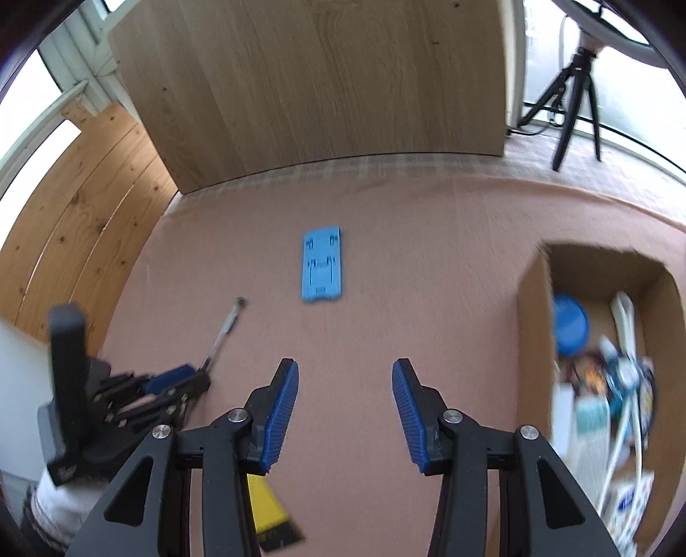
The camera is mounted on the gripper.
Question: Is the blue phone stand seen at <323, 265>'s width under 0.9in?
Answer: No

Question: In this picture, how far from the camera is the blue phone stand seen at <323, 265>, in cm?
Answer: 24.5cm

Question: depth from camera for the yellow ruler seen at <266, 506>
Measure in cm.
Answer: 15.7cm

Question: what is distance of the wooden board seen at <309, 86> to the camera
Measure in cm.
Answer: 25.3cm

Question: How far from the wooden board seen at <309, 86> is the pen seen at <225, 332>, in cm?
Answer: 30.8cm

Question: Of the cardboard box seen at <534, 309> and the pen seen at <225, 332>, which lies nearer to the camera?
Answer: The cardboard box

